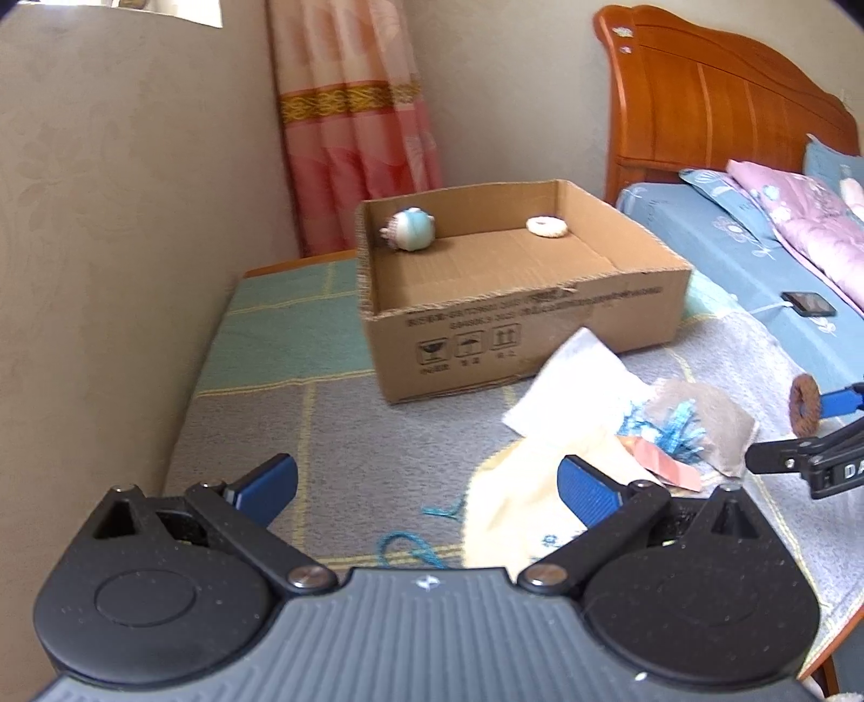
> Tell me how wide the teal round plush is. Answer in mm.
Just about 60 mm.
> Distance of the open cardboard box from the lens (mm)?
Estimated at 264 mm.
